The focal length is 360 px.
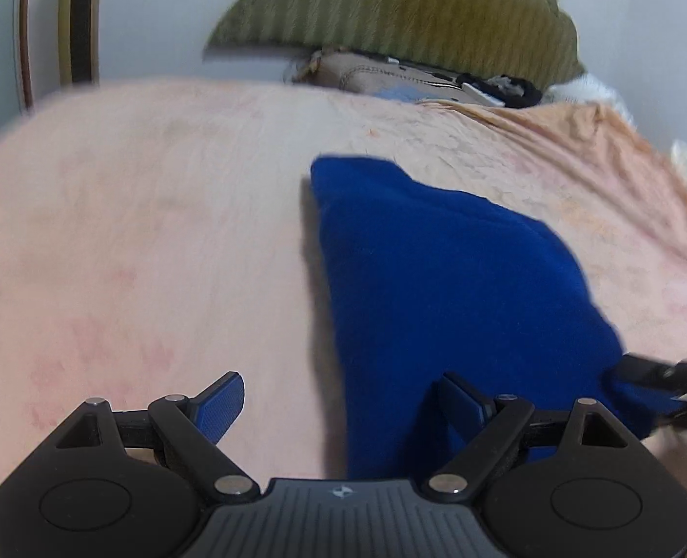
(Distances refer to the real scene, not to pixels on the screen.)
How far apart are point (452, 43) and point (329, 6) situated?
0.570 metres

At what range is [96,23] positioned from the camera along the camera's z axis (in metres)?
0.702

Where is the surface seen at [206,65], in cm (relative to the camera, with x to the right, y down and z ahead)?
(-50.5, -79.0, 111.0)

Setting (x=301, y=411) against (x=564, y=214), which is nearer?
(x=301, y=411)

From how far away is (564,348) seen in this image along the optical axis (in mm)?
175

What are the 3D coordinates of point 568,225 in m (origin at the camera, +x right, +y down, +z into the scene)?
(0.276, -0.067, 0.383)

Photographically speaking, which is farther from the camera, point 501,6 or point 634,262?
point 501,6

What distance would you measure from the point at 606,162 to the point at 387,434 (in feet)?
2.522

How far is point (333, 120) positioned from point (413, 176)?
16.0 cm

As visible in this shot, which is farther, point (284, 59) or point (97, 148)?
point (284, 59)

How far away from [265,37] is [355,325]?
4.270 feet

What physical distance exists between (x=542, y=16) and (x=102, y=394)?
6.817 ft

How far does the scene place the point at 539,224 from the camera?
11.84 inches

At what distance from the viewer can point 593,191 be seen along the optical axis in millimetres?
488

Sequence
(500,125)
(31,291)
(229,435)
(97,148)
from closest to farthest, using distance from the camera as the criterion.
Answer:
1. (229,435)
2. (31,291)
3. (97,148)
4. (500,125)

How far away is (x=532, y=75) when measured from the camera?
1500mm

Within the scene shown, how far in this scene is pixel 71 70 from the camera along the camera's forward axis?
0.737m

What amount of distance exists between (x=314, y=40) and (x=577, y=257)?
4.047 feet

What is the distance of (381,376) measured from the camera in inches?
6.12

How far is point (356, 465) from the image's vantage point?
135 millimetres

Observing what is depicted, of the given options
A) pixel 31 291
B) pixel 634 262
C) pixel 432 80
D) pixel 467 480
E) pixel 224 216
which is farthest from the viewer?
pixel 432 80

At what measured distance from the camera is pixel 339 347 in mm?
183

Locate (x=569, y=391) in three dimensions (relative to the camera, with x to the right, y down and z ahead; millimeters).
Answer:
(117, 58, 156)
